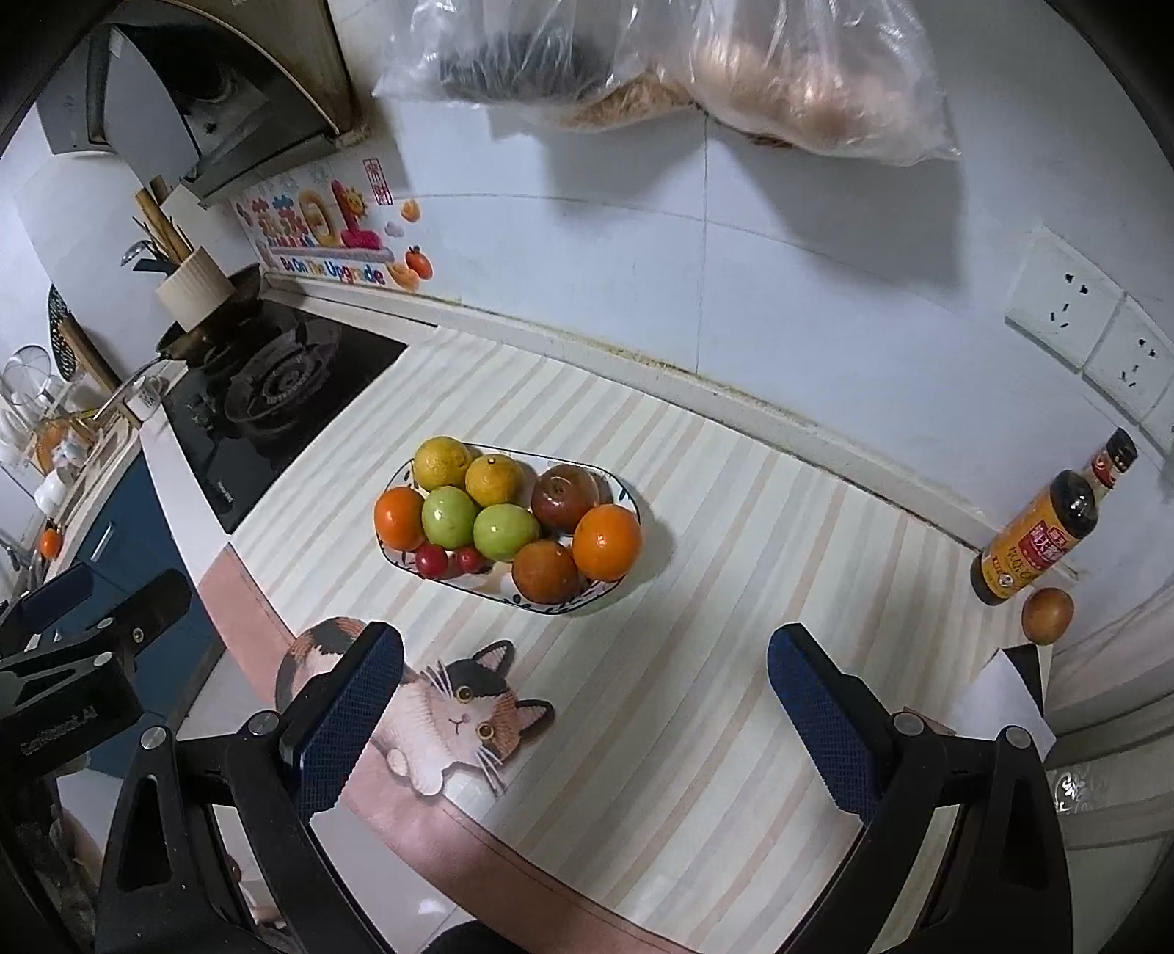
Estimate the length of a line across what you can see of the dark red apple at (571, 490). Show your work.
Real size ≈ 6.6 cm
Edges: (537, 519), (593, 473)
Apparent size = √((593 - 537)² + (519 - 473)²) = 72 px
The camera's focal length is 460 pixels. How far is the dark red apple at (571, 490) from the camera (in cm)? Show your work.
Depth = focal length · real size / apparent size = 460 · 6.6 / 72 = 42.2 cm
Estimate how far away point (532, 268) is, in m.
0.49
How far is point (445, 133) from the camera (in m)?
0.37
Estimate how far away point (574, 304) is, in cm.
50.6
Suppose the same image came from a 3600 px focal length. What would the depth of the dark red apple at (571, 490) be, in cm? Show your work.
Depth = focal length · real size / apparent size = 3600 · 6.6 / 72 = 330.0 cm
